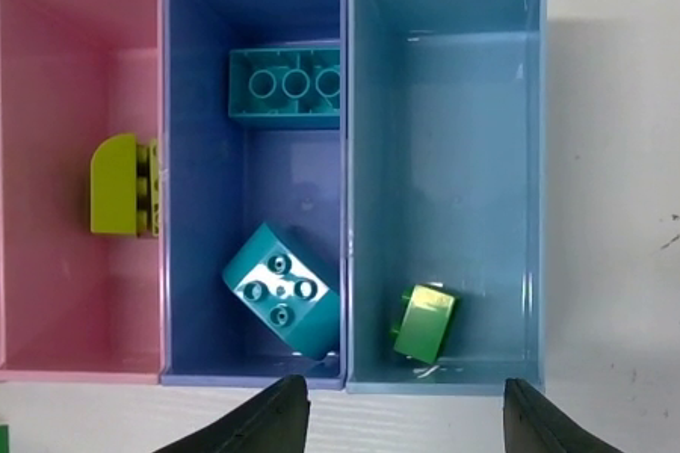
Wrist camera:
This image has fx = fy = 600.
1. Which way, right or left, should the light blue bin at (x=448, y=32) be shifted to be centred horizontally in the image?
Left
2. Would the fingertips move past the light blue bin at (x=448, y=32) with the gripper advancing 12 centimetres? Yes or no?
No
